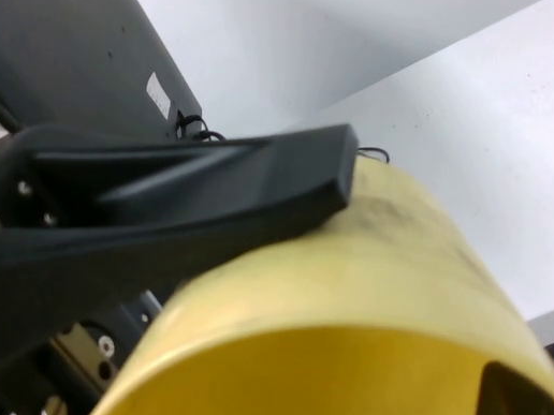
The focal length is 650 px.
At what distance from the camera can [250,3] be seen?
871 millimetres

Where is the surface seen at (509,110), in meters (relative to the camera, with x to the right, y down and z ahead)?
(0.272, -0.113, 0.776)

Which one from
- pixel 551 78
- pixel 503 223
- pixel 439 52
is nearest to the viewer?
pixel 503 223

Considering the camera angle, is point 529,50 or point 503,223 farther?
point 529,50

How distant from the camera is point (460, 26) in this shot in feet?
2.97

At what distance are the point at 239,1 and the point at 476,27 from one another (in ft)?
1.06

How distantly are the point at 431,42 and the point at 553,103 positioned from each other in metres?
0.23

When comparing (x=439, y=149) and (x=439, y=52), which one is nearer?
(x=439, y=149)

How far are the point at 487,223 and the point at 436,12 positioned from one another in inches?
14.40

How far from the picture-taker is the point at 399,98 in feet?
3.02

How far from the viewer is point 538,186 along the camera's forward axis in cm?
65.5

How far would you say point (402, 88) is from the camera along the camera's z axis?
940mm

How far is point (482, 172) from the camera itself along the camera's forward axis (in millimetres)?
718

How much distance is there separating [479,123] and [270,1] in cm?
31.6

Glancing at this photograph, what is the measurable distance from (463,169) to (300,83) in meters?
0.30

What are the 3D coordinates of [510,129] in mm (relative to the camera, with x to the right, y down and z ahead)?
(264, -89, 748)

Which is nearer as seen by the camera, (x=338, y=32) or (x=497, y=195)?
(x=497, y=195)

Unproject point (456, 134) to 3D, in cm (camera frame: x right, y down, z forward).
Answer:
(21.6, -8.8, 79.1)

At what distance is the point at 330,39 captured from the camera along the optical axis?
2.963ft

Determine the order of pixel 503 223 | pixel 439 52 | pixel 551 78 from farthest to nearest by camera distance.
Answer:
pixel 439 52 > pixel 551 78 > pixel 503 223

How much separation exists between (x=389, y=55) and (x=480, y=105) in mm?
170

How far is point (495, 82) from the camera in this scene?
32.80 inches

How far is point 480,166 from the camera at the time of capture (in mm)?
725
